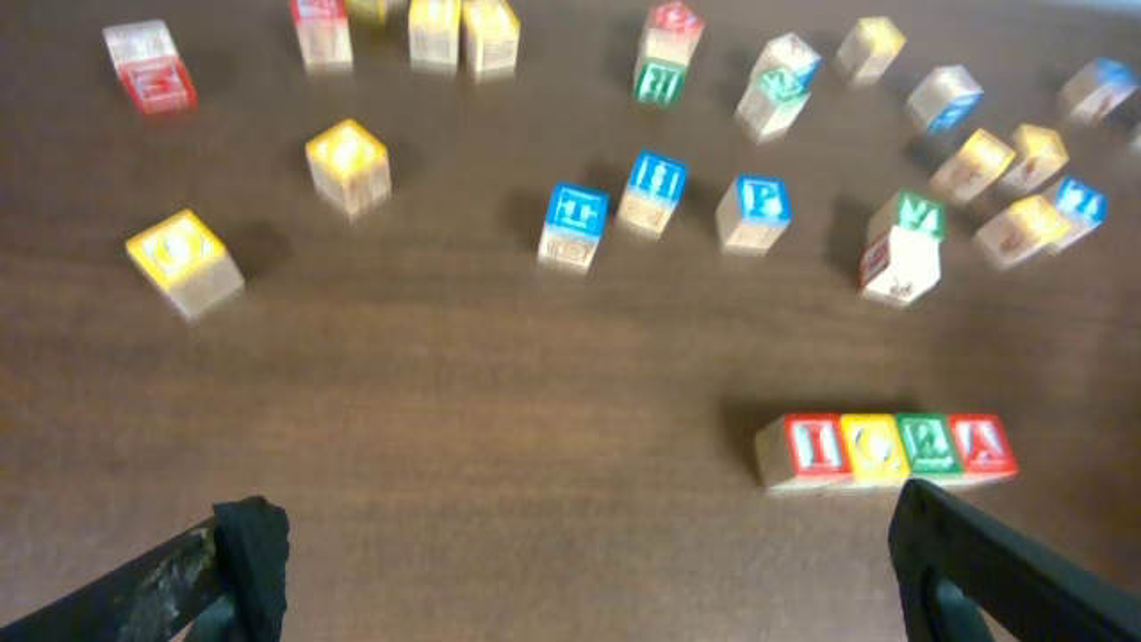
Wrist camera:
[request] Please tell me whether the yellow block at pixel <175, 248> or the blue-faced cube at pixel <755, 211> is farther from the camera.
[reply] blue-faced cube
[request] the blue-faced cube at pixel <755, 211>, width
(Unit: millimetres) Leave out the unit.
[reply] 43
